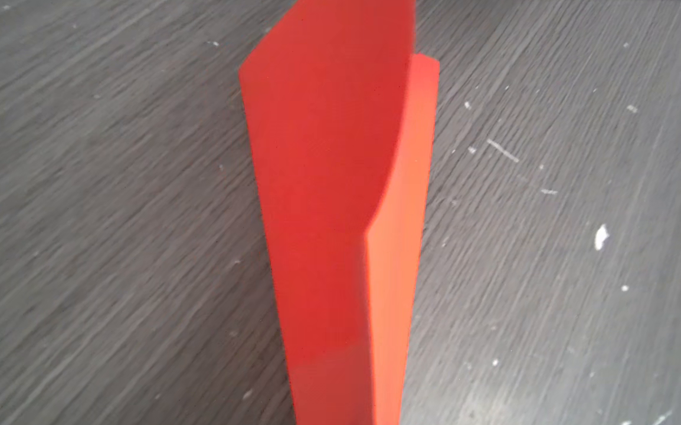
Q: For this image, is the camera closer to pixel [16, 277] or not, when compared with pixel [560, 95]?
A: Yes
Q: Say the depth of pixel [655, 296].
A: Roughly 16.7 cm
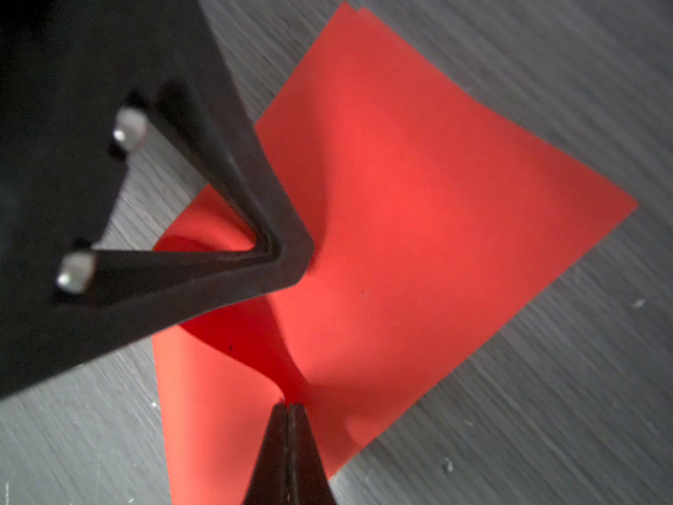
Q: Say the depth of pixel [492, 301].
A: Roughly 9.4 cm
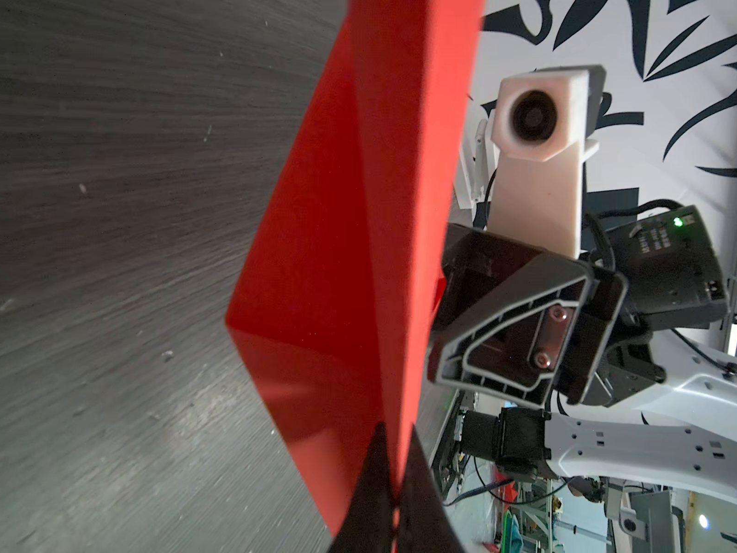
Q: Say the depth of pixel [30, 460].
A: Roughly 11.5 cm
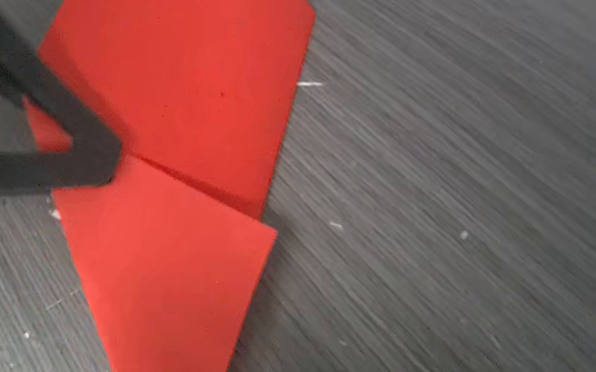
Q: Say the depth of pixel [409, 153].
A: Roughly 19.1 cm
